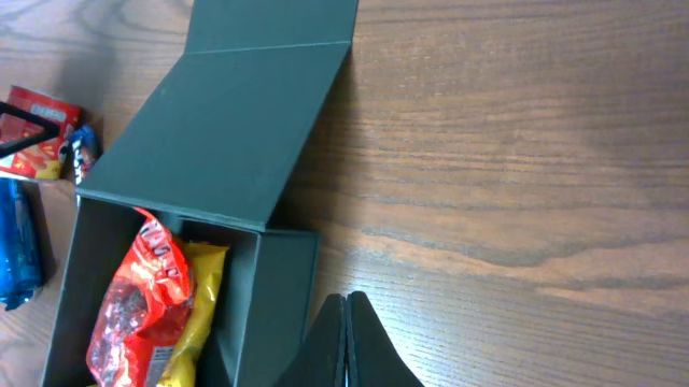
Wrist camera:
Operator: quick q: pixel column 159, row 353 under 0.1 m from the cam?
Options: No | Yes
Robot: No
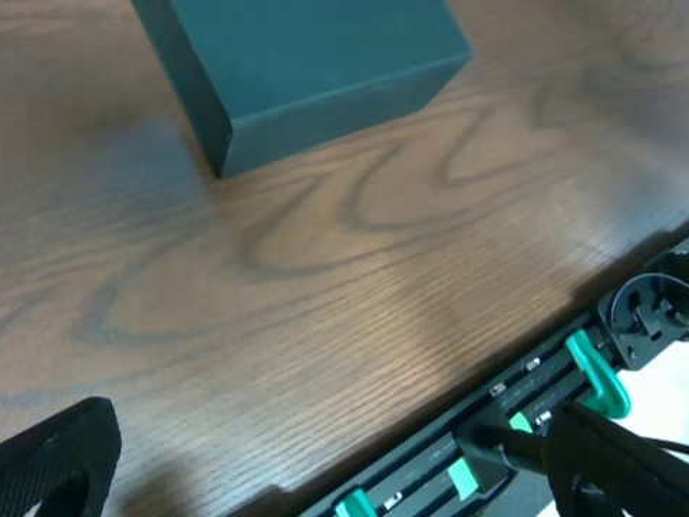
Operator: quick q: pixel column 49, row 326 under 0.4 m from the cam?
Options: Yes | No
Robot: Yes
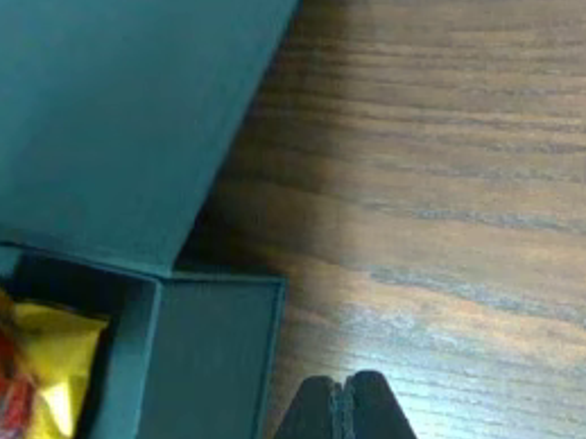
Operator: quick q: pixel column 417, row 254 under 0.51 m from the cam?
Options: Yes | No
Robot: Yes
